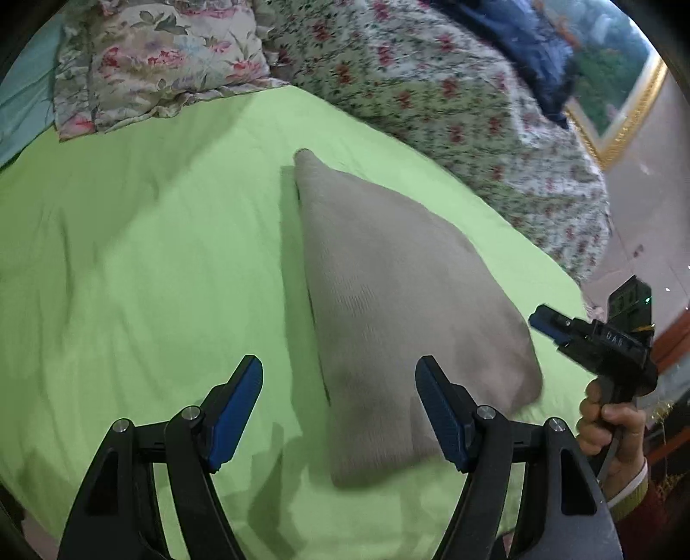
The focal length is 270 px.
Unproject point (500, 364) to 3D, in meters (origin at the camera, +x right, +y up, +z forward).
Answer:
(0.158, -0.076, 0.224)

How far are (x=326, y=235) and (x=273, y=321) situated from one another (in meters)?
0.078

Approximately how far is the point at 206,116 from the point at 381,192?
277 millimetres

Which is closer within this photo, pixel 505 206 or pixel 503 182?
pixel 503 182

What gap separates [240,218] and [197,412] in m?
0.197

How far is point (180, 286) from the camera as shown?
6.48 inches

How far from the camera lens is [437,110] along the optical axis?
18.15 inches

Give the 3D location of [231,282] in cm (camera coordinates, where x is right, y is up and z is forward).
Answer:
(-8.3, 0.5, 18.9)

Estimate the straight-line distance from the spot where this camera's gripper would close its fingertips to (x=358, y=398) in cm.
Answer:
3.6

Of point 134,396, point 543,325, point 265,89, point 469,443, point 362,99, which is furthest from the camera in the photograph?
point 362,99

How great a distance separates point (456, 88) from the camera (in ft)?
1.305

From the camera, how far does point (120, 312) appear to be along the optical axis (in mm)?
129

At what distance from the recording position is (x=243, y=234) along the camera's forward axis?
0.221 metres

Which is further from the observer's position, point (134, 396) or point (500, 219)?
point (500, 219)

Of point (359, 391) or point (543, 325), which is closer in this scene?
point (359, 391)

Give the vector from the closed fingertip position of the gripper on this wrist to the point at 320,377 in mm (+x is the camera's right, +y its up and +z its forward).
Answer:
(-15, -28, 51)

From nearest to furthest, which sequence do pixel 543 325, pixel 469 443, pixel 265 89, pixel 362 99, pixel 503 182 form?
pixel 469 443
pixel 543 325
pixel 265 89
pixel 362 99
pixel 503 182

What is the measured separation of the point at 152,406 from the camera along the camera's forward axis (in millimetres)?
113

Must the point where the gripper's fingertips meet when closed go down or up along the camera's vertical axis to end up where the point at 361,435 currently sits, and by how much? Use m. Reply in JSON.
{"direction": "down", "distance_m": 0.051}

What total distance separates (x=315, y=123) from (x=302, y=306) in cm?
34.4

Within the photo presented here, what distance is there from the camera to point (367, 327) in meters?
0.168

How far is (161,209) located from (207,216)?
45 mm

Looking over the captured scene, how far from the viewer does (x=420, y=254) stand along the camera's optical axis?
0.785ft

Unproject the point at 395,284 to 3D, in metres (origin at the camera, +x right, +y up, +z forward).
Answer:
(0.040, 0.003, 0.196)

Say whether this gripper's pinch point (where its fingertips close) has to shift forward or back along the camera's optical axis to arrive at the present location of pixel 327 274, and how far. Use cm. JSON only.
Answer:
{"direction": "forward", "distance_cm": 5.7}

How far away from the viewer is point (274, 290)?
8.11 inches

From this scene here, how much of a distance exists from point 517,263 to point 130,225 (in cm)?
68.6
